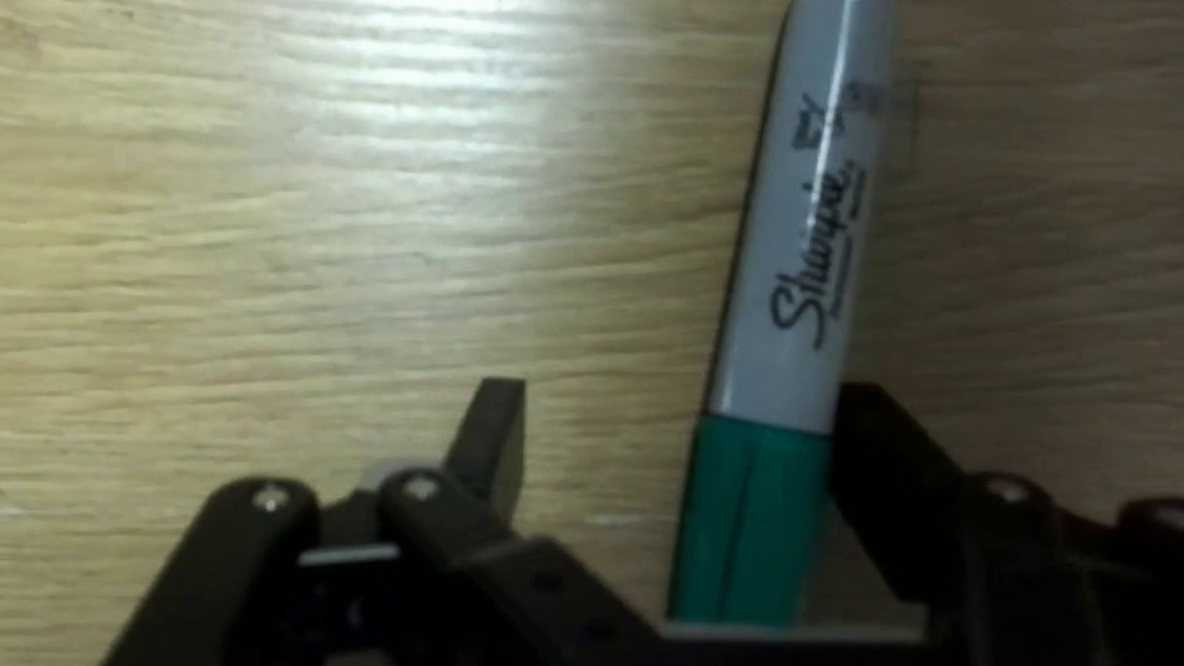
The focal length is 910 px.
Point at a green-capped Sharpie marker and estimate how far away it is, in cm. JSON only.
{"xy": [789, 286], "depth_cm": 16.8}
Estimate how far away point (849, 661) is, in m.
0.09
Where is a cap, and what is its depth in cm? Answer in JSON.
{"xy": [756, 518], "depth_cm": 16.8}
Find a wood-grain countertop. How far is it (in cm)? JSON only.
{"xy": [59, 229], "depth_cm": 17.1}
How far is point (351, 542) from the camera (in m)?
0.12
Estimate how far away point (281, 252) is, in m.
0.17
